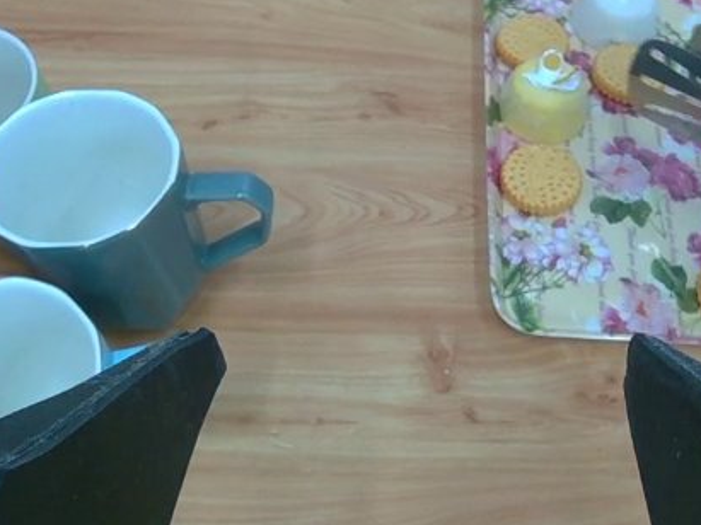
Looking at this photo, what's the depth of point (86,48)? I'd say 0.50 meters.
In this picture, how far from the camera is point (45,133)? Roughly 0.34 meters.
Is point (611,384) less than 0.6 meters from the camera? Yes.
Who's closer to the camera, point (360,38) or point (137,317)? Point (137,317) is in front.
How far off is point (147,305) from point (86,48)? approx 0.23 meters
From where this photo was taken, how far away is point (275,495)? About 0.36 meters from the camera.
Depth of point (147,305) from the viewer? Close to 0.36 meters.
